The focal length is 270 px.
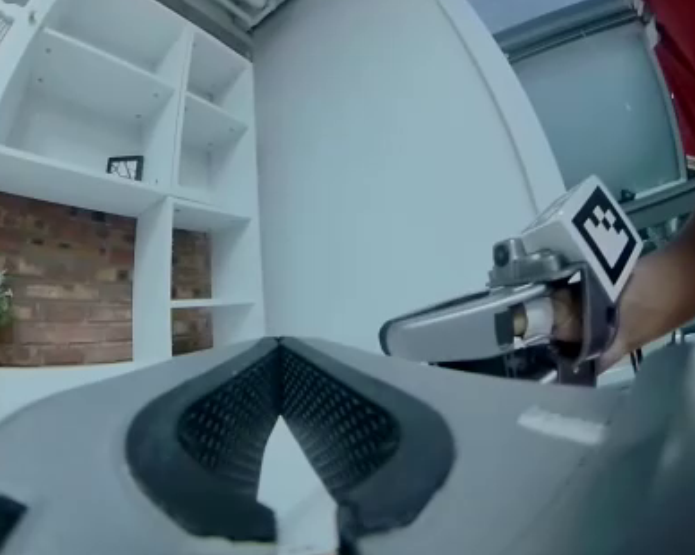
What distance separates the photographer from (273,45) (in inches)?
45.78

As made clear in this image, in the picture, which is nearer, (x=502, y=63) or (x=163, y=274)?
(x=163, y=274)

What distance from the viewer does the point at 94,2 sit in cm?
29.2

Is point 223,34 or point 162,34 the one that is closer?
point 162,34

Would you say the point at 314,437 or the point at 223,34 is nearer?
the point at 314,437

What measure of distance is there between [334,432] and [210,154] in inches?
41.29

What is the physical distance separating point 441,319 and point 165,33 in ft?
3.602

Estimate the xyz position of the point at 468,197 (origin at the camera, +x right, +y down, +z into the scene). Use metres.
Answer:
(0.378, -0.226, 0.815)

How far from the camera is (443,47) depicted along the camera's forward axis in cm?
79.1

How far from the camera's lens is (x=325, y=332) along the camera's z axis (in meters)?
1.041

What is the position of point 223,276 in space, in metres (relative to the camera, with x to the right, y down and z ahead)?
(-0.393, 0.009, 0.814)

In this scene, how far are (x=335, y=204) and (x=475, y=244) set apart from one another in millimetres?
502

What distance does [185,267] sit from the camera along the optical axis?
2.750ft

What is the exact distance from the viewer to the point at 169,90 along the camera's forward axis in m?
0.506

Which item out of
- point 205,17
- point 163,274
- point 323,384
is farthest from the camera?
point 205,17

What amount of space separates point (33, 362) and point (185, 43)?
1051 mm

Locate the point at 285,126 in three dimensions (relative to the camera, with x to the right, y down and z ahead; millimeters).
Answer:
(-267, -713, 1123)

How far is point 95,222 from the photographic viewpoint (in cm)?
55.3

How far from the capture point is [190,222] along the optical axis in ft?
2.296

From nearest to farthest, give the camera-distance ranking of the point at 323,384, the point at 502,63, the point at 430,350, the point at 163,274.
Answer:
the point at 323,384
the point at 430,350
the point at 163,274
the point at 502,63

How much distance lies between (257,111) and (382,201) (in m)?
0.904

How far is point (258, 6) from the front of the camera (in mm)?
930

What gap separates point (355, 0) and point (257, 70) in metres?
0.693
